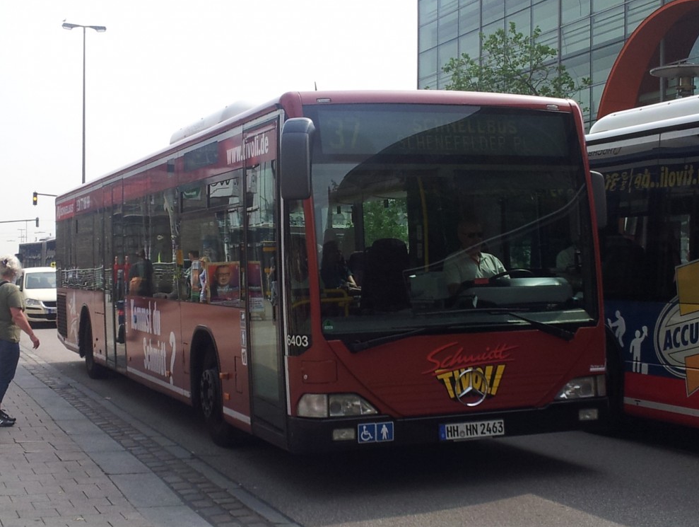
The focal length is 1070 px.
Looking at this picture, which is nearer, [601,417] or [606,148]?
[601,417]

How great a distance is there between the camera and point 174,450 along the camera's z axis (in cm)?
951

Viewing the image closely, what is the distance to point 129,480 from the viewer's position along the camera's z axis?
8.09m

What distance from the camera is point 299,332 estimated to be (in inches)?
291

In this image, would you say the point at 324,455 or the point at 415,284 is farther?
the point at 324,455

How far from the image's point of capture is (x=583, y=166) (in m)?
8.08

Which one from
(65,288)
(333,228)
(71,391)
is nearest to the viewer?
(333,228)

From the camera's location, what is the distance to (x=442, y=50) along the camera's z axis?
47473 mm

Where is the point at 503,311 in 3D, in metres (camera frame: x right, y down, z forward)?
(1.11, 0.35, 7.69)

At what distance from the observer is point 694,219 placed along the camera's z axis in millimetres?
8924

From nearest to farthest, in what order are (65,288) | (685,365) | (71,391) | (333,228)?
1. (333,228)
2. (685,365)
3. (71,391)
4. (65,288)

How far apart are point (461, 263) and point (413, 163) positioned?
790 mm

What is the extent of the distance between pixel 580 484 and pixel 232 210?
3.56 metres

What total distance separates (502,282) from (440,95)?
144 cm

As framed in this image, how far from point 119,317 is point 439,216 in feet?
23.9

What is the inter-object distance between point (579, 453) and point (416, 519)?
9.23 ft

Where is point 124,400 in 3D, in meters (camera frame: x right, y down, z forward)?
(-2.84, 1.72, 13.49)

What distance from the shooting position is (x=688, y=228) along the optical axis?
899 centimetres

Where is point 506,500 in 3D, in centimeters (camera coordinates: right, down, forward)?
(107, 162, 729)

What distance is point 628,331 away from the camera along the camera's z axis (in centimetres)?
965

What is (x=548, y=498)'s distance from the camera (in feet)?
24.1

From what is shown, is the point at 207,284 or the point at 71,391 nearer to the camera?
the point at 207,284

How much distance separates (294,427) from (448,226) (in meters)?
1.79
